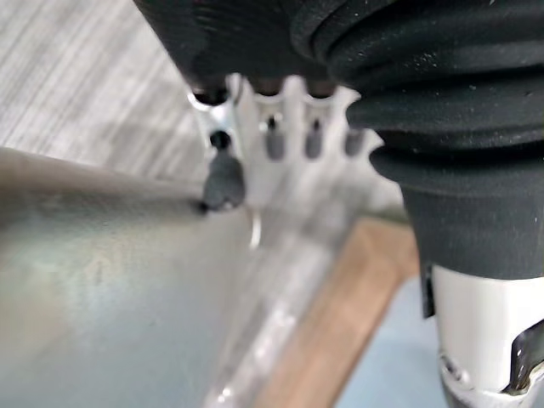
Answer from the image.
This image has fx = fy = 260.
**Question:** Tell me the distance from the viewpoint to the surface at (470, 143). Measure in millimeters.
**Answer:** 56

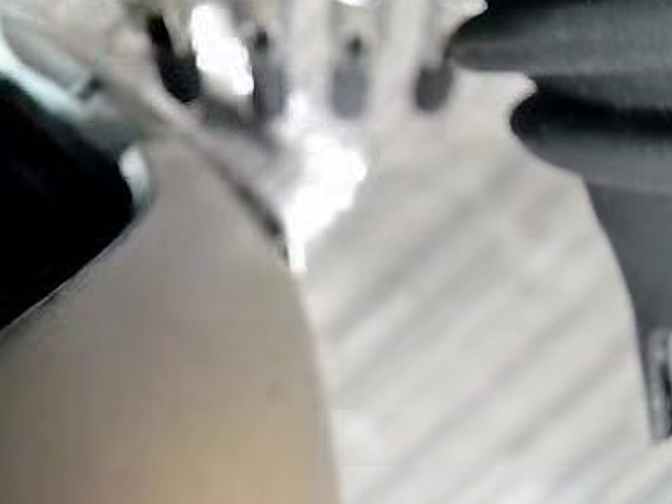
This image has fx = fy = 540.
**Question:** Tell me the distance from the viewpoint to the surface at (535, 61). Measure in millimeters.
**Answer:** 65

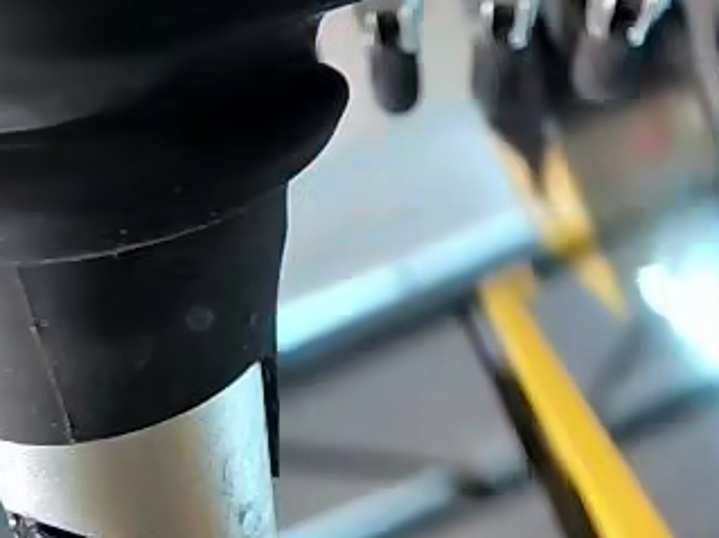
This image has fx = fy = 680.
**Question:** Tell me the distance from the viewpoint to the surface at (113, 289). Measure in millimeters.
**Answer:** 68

